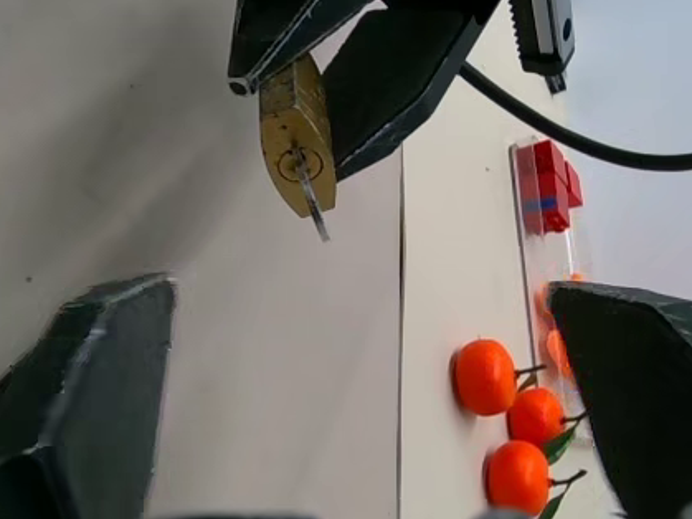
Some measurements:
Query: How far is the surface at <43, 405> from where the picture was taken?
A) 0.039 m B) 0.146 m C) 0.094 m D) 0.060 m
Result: D)
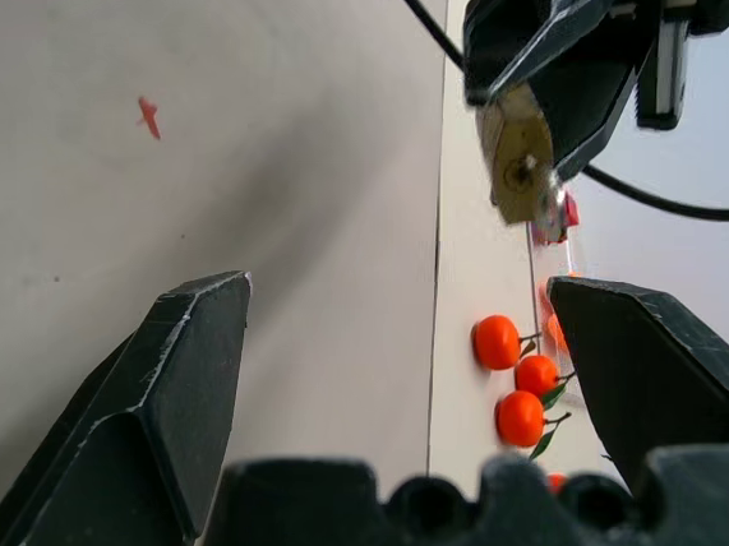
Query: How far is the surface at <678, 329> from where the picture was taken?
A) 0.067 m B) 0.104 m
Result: A)
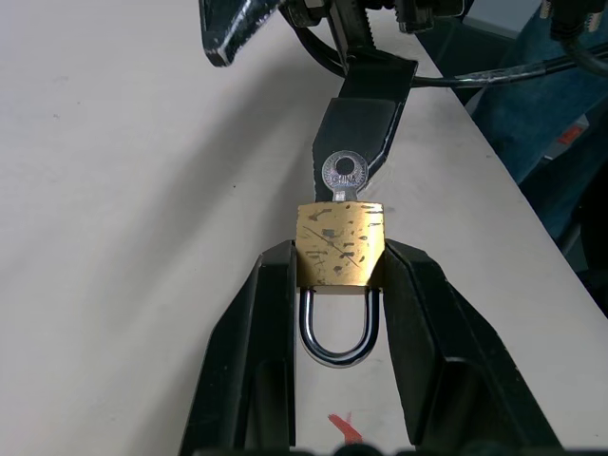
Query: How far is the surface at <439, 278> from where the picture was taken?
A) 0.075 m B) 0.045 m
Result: A)
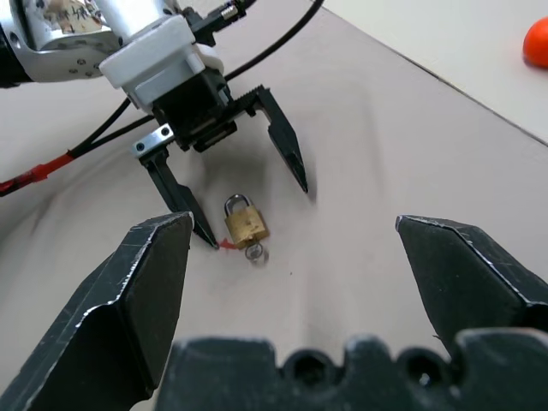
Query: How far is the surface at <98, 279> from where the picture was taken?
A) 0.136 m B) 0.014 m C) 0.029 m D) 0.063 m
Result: D)
